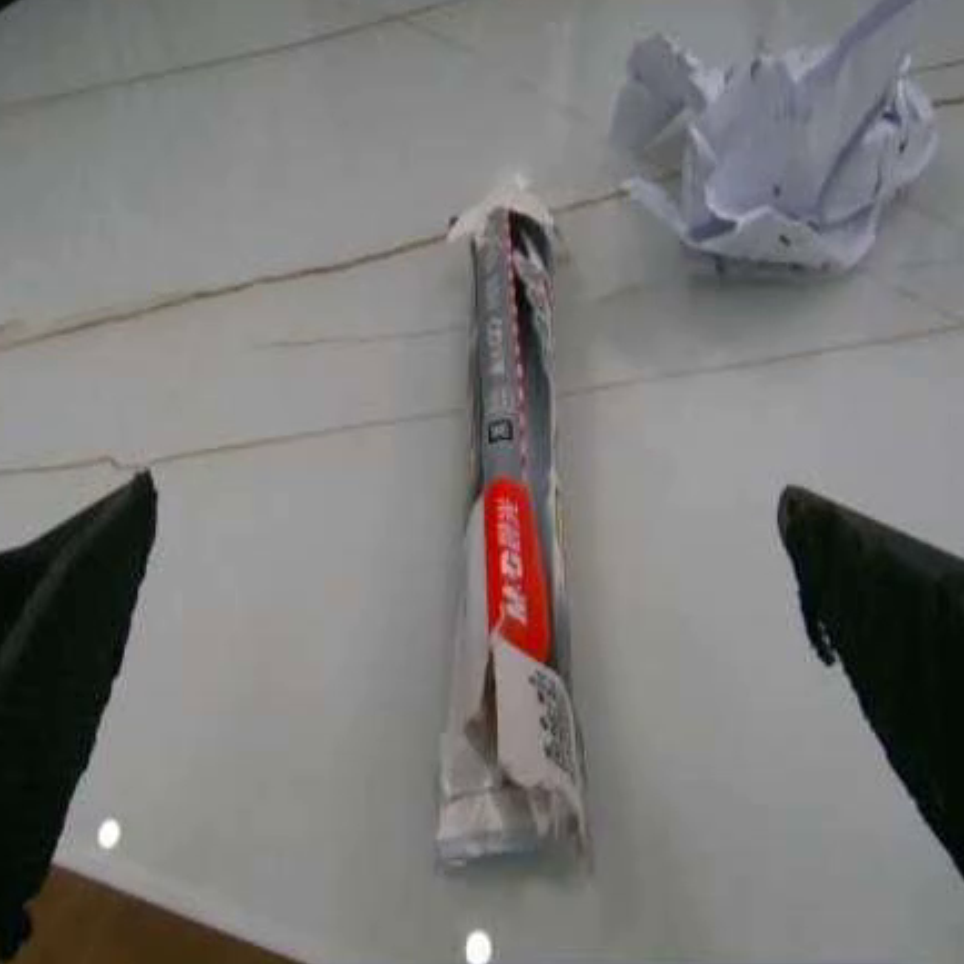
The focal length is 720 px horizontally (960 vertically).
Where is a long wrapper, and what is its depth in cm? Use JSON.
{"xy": [511, 751], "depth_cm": 14.9}
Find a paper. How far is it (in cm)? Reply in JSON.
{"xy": [802, 138], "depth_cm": 23.6}
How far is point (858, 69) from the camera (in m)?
0.225
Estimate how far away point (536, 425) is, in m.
0.208
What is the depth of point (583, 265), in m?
0.299
